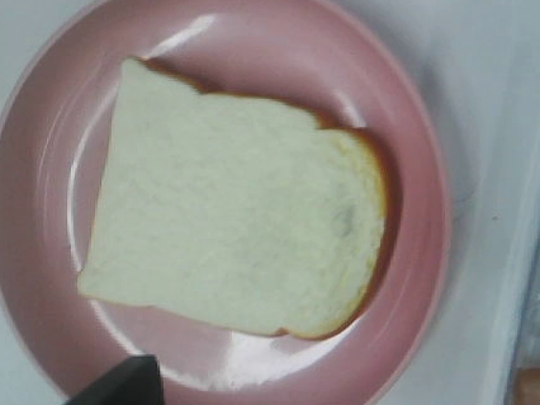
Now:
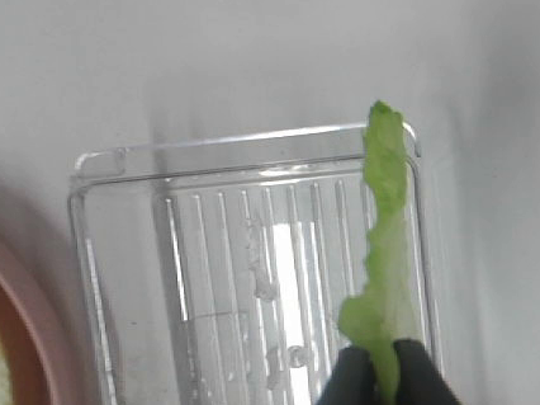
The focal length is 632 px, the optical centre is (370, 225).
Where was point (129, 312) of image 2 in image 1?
[497, 207]
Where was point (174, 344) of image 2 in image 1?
[533, 251]
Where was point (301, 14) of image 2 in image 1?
out of view
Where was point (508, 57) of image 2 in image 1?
out of view
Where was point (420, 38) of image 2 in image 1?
out of view
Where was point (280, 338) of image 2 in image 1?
out of view
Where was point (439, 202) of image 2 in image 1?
out of view
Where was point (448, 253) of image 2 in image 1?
out of view
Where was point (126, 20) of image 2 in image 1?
out of view
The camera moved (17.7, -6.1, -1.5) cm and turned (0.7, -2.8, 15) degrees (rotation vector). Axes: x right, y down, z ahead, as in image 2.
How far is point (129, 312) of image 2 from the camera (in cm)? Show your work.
In image 1: (497, 207)
Lens distortion: small
Without the rotation = (497, 207) rotated by (-0.7, 2.8, -15) degrees = (521, 178)
Disparity in x = 521 - 129 = 392 px
Pixels from centre = 521 - 370 = 151 px
Depth = (focal length * move right - pixels from centre * move ahead) / disparity = (632 * 17.7 - 151 * (-1.5)) / 392 = (11186.4 - (-226.5)) / 392 = 11412.9 / 392 = 29.1 cm
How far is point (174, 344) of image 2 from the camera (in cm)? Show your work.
In image 1: (533, 251)
Lens distortion: small
Without the rotation = (533, 251) rotated by (-0.7, 2.8, -15) degrees = (568, 211)
Disparity in x = 568 - 174 = 394 px
Pixels from centre = 568 - 370 = 198 px
Depth = (focal length * move right - pixels from centre * move ahead) / disparity = (632 * 17.7 - 198 * (-1.5)) / 394 = (11186.4 - (-297)) / 394 = 11483.4 / 394 = 29.1 cm
